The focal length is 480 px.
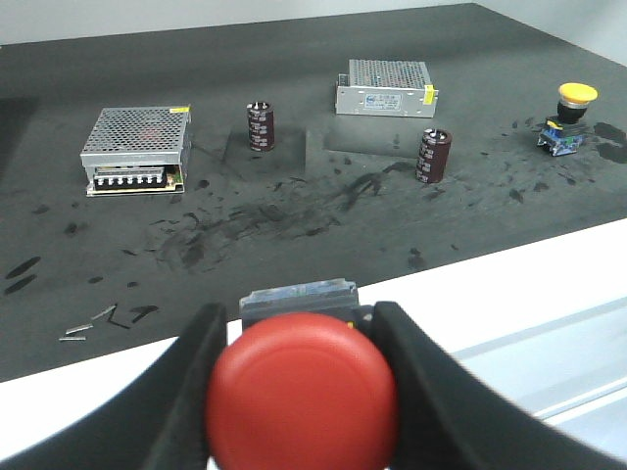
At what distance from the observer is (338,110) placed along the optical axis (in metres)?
0.65

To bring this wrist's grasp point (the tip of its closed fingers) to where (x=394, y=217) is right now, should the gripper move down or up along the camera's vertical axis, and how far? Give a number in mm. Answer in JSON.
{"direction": "up", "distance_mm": 26}

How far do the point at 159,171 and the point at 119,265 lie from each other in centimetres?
11.5

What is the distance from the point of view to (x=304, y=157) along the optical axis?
0.56 metres

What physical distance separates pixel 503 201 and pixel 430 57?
41.8 centimetres

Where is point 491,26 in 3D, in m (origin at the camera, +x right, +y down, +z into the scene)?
(0.376, -0.373, 0.975)

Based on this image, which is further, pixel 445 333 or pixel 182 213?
pixel 182 213

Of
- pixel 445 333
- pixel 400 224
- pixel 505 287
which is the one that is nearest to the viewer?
pixel 445 333

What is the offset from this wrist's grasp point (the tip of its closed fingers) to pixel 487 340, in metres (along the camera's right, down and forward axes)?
(0.129, 0.058, 0.221)

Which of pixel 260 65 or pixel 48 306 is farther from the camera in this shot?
pixel 260 65

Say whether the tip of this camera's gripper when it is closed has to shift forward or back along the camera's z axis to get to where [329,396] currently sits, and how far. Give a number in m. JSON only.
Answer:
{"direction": "back", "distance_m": 0.029}

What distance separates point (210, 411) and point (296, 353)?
0.061 feet

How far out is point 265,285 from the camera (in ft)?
1.32

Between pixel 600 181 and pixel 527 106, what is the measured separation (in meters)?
0.19

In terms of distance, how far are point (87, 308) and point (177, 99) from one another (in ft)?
1.27

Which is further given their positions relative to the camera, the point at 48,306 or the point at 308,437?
the point at 48,306

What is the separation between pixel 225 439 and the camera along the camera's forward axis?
0.09 meters

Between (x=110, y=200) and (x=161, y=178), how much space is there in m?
0.06

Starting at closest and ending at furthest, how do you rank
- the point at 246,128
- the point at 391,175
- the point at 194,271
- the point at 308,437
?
the point at 308,437 → the point at 194,271 → the point at 391,175 → the point at 246,128

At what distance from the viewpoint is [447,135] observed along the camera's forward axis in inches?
19.84

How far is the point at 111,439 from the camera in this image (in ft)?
0.22

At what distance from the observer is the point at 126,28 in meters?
0.91

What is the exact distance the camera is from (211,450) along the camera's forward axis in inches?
3.60

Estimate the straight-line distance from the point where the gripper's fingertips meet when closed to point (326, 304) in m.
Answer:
0.01

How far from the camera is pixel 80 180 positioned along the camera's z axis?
519 millimetres

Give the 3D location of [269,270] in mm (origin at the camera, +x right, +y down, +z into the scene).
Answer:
(-28, 49, 415)

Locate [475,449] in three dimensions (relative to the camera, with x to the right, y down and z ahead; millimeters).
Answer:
(22, 30, 63)
